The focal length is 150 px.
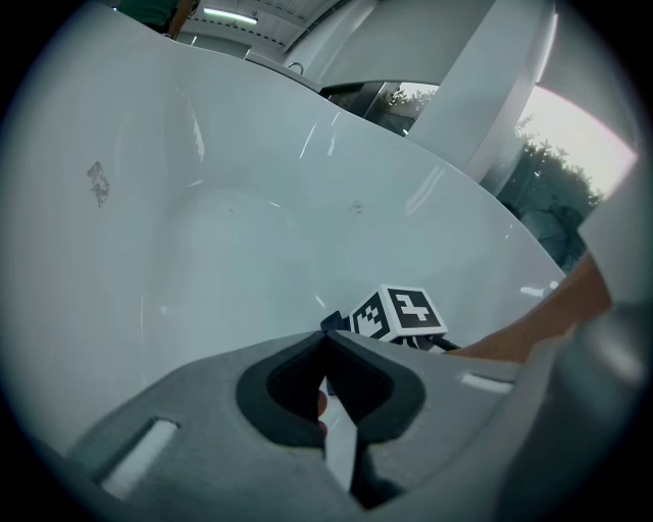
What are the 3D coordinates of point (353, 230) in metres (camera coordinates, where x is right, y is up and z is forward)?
(0.068, 0.070, 0.377)

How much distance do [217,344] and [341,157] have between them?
22.96 inches

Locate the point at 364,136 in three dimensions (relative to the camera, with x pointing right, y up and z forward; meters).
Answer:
(0.117, 0.373, 0.388)

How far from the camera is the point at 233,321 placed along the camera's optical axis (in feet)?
0.903

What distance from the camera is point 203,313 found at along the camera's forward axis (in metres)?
0.254

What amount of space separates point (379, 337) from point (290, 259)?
353 mm

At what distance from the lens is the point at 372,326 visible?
0.151 m

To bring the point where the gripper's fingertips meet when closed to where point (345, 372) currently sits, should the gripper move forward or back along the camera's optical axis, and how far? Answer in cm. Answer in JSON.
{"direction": "back", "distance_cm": 2.9}

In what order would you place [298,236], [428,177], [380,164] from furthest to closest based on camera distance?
[298,236] → [380,164] → [428,177]

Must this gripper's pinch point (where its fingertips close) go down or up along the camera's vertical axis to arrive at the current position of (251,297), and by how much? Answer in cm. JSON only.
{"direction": "down", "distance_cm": 3.4}

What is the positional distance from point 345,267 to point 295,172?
17.08 inches

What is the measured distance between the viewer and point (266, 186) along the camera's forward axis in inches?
22.51

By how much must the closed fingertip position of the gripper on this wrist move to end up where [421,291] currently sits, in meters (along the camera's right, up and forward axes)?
(0.108, 0.014, 0.058)

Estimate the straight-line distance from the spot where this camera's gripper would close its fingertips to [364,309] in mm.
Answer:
75

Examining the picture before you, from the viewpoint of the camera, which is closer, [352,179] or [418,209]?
[418,209]

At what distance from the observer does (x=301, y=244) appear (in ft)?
1.590

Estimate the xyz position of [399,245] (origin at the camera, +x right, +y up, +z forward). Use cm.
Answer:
(14.7, 2.8, 29.2)

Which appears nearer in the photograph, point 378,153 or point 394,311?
point 394,311

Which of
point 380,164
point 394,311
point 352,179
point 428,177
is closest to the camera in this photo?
point 394,311

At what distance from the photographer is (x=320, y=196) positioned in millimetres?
482

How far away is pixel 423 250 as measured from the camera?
255mm

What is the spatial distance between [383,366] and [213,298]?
1.150 ft

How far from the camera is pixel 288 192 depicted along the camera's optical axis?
573mm

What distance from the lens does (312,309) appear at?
1.194 feet

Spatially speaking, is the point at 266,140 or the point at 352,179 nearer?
the point at 352,179

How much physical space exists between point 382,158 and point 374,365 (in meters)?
0.431

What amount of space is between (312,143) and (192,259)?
0.560 m
